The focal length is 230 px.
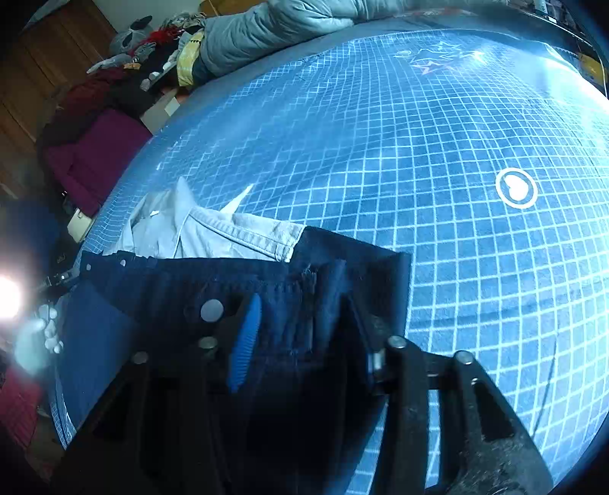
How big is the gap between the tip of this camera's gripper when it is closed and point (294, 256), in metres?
0.038

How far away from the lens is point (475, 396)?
45 millimetres

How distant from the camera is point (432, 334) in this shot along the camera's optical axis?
10.1 centimetres

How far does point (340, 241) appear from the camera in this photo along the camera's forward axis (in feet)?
0.479

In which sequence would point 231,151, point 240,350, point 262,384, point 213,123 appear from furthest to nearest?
point 213,123 → point 231,151 → point 262,384 → point 240,350

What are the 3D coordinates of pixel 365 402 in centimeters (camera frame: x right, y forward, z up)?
(3.0, 9.1, -7.6)

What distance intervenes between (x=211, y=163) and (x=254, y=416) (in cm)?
30.7

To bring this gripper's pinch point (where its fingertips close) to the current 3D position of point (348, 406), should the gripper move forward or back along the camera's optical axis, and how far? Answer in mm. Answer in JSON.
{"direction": "back", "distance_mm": 37}

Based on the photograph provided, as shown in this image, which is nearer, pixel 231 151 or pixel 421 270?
pixel 421 270

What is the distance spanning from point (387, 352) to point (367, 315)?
0.071 feet

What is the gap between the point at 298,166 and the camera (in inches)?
8.27

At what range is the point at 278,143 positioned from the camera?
25.1 centimetres

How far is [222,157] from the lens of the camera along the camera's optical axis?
11.48 inches

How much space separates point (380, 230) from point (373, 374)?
0.317 ft

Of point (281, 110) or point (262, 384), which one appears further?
point (281, 110)

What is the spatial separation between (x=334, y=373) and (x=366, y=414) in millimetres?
28

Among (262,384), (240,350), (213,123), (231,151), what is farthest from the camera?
(213,123)

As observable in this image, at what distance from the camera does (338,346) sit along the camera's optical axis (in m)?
0.109

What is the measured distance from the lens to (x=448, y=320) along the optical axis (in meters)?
0.101

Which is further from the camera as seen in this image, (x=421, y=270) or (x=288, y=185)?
(x=288, y=185)

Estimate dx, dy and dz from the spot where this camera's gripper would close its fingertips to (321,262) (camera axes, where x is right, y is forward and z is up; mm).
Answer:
(10, 13, 26)

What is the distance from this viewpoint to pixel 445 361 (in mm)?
65

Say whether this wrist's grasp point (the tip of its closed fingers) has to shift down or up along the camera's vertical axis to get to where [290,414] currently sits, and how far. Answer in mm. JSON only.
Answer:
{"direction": "down", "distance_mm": 49}

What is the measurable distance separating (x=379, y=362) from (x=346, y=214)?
0.360 feet

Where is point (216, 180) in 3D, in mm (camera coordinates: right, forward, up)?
(-104, 263, 79)

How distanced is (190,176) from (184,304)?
0.233 metres

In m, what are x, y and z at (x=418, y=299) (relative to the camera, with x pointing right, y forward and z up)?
(0.063, 0.114, -0.029)
